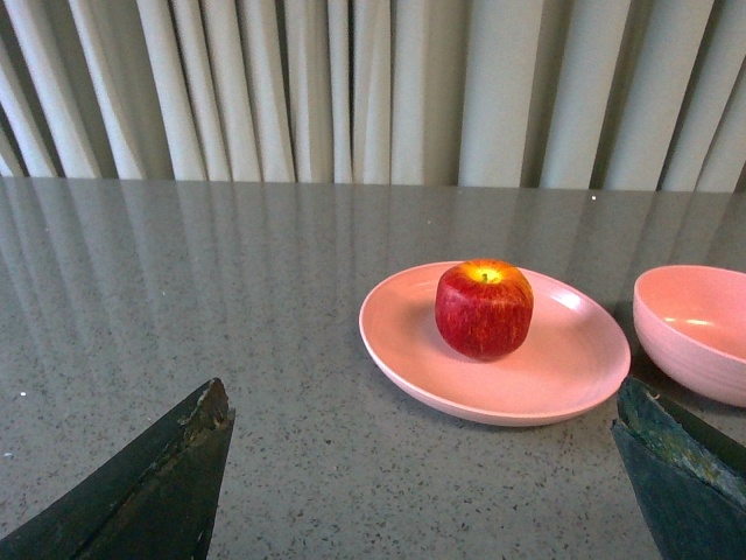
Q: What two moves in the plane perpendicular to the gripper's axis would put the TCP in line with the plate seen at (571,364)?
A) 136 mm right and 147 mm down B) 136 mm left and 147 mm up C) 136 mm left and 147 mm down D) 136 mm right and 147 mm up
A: A
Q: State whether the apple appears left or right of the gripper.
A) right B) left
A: A
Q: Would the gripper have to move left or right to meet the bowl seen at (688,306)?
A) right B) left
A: A
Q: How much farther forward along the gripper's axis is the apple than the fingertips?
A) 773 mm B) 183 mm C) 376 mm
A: B
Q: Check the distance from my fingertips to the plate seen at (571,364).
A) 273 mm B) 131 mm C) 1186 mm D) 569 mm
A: A
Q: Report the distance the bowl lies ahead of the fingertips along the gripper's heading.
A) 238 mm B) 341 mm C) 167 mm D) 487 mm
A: A
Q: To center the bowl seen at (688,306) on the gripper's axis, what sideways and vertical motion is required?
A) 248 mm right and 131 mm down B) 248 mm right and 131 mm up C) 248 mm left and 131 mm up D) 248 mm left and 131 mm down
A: A
